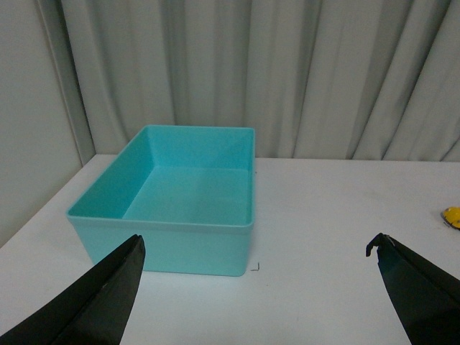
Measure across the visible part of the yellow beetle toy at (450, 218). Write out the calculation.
Real size ≈ 3.5 cm
Opposite edges: (450, 207), (450, 226)
Size in pixels = 226 − 207 = 19 px
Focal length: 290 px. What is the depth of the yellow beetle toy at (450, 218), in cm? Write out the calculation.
Distance from the camera = focal length × real size ÷ size in pixels = 290 × 3.5 ÷ 19 = 53.4 cm
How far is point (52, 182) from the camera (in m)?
0.569
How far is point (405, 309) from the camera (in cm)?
8.6
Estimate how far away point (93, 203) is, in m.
0.403
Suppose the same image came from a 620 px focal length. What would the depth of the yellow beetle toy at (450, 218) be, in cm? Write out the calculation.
Distance from the camera = focal length × real size ÷ size in pixels = 620 × 3.5 ÷ 19 = 114.2 cm
